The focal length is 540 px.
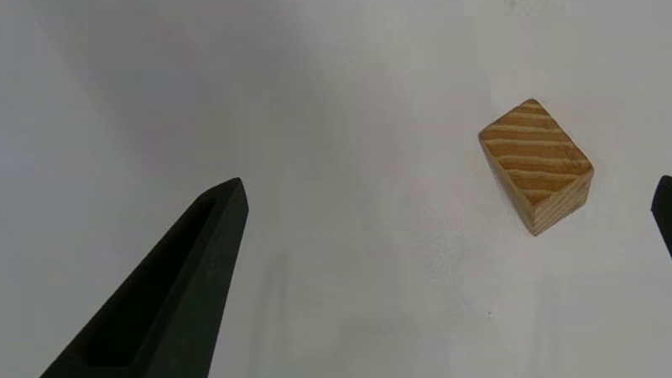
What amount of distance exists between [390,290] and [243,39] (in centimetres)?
10.3

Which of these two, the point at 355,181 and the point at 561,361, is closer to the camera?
the point at 355,181

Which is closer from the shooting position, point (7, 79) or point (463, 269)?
point (7, 79)

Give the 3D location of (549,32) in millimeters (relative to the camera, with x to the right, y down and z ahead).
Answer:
(76, -56, 188)

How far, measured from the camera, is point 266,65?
0.599ft

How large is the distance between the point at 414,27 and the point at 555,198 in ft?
0.249

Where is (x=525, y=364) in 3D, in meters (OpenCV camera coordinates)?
(0.082, 0.076, 0.221)

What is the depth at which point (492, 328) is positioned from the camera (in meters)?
0.215

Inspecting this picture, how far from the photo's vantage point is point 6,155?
0.183 meters

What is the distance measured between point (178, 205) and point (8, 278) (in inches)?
2.31

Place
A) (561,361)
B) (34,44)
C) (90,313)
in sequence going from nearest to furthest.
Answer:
1. (34,44)
2. (90,313)
3. (561,361)

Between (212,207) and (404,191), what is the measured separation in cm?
9.8

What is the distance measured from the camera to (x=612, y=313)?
0.220 m

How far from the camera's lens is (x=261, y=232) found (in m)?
0.196

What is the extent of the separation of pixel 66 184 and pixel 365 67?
0.337 feet

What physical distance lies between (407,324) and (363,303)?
0.020 meters

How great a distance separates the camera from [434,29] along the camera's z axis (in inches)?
7.26

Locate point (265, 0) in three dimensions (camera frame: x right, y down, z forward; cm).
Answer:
(-2.1, -5.9, 17.8)

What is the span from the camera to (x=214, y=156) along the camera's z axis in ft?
0.617

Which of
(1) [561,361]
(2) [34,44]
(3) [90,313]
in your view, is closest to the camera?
(2) [34,44]

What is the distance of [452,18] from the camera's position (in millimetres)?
184

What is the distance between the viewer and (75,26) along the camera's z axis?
0.575 feet

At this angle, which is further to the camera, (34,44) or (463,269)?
(463,269)
